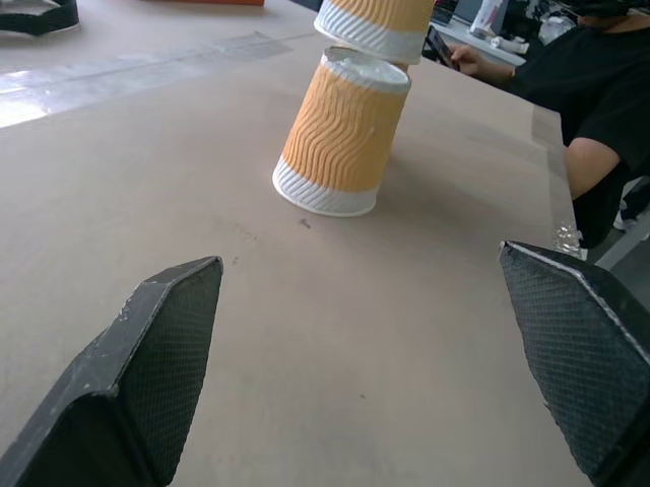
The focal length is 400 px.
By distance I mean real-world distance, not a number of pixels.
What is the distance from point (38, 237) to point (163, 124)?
5.43 inches

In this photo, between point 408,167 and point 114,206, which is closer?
point 114,206

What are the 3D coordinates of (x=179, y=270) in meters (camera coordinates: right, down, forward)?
(-0.031, 0.006, 0.086)

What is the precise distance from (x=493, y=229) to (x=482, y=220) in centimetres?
1.1

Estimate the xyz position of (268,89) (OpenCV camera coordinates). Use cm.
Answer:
(-5.5, -15.1, 38.8)

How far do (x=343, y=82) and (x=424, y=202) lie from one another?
0.12m

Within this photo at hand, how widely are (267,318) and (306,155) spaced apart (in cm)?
10.5

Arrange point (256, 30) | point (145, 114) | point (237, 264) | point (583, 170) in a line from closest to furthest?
point (237, 264) < point (145, 114) < point (256, 30) < point (583, 170)

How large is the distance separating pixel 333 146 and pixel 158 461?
0.629 ft

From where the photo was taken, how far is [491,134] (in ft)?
1.55

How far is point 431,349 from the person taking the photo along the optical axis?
0.618 ft

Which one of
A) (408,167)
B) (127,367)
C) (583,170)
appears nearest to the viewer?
(127,367)

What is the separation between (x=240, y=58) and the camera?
437 millimetres

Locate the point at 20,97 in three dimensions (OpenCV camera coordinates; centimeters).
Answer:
(-20.2, -9.8, 26.1)

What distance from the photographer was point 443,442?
152 millimetres

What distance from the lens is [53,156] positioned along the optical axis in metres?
0.22

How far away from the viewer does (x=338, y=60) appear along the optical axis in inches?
8.66

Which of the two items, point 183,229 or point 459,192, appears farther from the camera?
point 459,192

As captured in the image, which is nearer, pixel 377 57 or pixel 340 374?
pixel 340 374

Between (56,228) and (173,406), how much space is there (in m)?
0.15

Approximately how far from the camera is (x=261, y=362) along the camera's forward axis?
0.16 metres

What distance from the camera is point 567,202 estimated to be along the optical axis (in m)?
0.38

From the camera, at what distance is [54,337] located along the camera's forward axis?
0.14 metres
